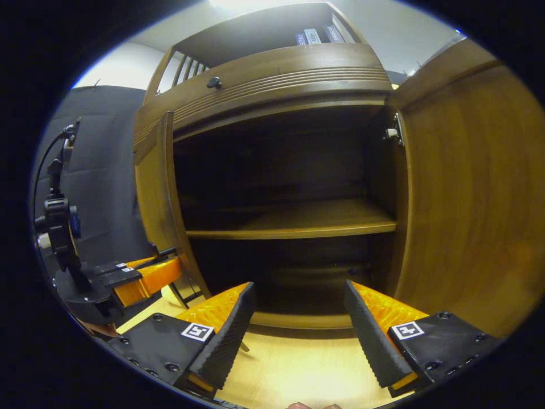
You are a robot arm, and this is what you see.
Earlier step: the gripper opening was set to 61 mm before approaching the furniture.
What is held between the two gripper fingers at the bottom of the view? Nothing, the gripper is empty
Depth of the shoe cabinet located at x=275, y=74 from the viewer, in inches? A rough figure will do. 9 in.
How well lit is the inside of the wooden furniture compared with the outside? The inside is dark and shadowy, while the outside is better lit.
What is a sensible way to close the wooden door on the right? Push it gently, keeping fingers clear
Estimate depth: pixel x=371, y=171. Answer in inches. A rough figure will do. 15 in.
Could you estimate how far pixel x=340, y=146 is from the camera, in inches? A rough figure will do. 20 in.
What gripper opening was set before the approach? 61 mm
